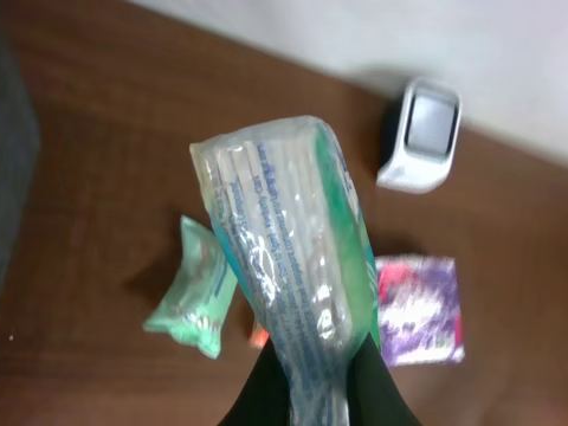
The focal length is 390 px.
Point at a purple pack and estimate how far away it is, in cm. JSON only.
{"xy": [419, 297], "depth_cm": 44.7}
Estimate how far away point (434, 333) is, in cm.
45.3
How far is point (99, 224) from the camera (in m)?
0.40
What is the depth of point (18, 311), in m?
0.35
